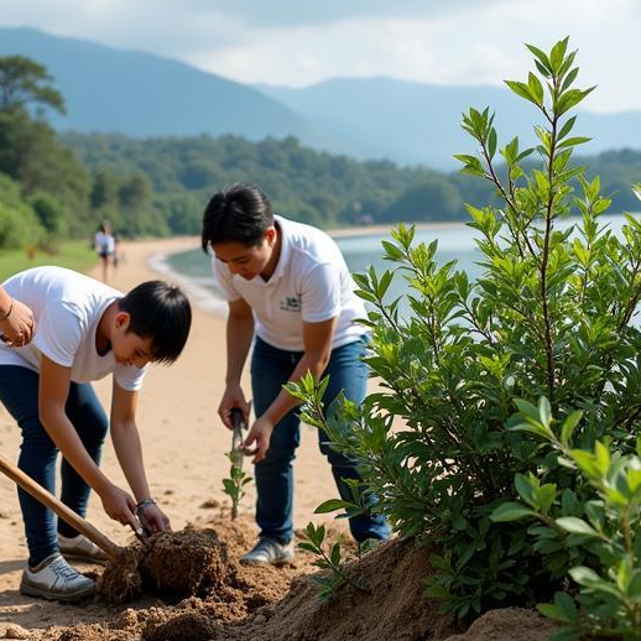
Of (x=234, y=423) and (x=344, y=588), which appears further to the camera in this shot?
(x=234, y=423)

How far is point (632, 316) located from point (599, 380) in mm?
260

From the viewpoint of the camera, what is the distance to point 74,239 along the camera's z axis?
64.4 metres

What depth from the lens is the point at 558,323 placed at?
3.05m

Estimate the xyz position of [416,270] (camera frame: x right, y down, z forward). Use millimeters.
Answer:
(291, -154, 3167)

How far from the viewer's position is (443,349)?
309cm

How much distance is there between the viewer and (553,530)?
8.22 feet

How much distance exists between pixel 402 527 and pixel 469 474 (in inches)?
10.0

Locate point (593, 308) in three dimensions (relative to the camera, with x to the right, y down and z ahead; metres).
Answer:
(0.79, -0.03, 3.05)

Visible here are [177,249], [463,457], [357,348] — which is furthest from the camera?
[177,249]

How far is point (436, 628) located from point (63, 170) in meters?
64.4

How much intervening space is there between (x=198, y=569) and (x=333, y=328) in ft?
3.69

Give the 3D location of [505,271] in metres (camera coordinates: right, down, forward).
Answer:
(0.54, -0.14, 3.04)

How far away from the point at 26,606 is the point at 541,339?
2.34m

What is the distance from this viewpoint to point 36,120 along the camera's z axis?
6758 centimetres

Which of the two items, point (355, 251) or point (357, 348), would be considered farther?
point (355, 251)

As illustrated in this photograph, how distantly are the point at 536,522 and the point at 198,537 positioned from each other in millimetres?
1541

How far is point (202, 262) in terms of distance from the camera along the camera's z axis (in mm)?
49780

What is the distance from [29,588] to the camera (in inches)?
162

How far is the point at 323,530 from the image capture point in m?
3.46

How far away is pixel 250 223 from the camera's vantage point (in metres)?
3.98

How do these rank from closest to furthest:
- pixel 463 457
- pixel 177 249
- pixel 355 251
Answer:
pixel 463 457 → pixel 355 251 → pixel 177 249
